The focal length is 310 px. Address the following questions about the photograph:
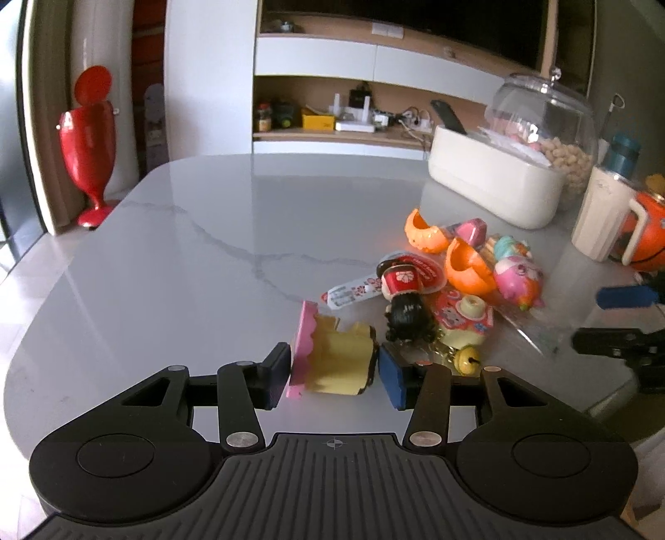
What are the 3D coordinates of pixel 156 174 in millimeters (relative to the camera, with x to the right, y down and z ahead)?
(-291, -150, 408)

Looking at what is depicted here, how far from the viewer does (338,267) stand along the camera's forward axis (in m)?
0.272

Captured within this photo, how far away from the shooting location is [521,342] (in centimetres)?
21.6

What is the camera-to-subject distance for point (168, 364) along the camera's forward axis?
172 mm

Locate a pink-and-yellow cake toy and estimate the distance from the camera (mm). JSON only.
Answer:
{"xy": [333, 362], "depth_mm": 150}

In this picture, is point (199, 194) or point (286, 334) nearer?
point (286, 334)

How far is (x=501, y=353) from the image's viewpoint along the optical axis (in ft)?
0.679

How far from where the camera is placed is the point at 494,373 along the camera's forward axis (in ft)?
0.274

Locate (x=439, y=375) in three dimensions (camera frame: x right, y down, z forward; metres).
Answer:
(0.032, 0.034, 0.089)

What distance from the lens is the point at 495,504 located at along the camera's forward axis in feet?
0.118

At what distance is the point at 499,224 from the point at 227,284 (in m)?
0.364

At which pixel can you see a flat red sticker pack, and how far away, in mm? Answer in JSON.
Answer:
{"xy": [461, 320], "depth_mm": 201}

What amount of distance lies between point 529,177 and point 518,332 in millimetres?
249

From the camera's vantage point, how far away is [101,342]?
0.171m

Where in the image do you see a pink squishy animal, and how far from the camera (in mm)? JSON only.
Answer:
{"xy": [518, 276], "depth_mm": 218}

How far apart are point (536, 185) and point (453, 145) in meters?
0.147

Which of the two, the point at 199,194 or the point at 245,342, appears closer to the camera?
the point at 245,342

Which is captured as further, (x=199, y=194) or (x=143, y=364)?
(x=199, y=194)

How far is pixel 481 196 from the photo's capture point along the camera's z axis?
415 millimetres

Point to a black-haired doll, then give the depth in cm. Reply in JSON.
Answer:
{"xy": [405, 299], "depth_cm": 20.7}

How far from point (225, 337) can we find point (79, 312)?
5.58 inches

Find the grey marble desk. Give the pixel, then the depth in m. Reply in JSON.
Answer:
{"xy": [166, 258], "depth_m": 0.255}
